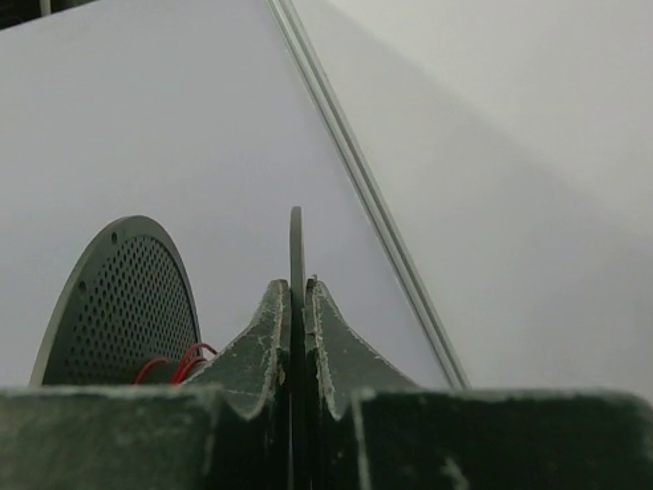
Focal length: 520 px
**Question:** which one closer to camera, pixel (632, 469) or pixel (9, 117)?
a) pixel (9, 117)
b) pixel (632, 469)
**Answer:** b) pixel (632, 469)

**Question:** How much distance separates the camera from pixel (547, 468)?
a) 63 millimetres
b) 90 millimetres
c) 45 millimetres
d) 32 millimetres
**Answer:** d) 32 millimetres

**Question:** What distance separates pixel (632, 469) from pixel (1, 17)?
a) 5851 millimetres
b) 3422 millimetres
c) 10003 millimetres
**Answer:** b) 3422 millimetres

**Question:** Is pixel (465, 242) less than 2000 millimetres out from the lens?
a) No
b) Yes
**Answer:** b) Yes

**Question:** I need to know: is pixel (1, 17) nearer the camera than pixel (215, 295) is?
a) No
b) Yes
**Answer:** a) No

